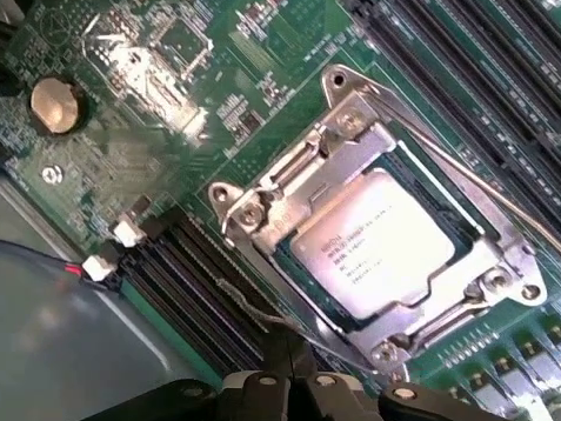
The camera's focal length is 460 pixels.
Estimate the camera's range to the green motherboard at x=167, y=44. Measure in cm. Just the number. 16.0
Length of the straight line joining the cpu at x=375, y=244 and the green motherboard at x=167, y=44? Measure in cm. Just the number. 9.9
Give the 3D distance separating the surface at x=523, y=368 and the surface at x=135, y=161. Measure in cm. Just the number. 15.9
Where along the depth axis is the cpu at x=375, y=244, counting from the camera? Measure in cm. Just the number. 15.7
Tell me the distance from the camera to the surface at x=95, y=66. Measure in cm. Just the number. 16.7
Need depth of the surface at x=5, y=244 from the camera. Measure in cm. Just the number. 16.2
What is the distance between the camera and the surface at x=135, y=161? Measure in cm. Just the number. 17.3
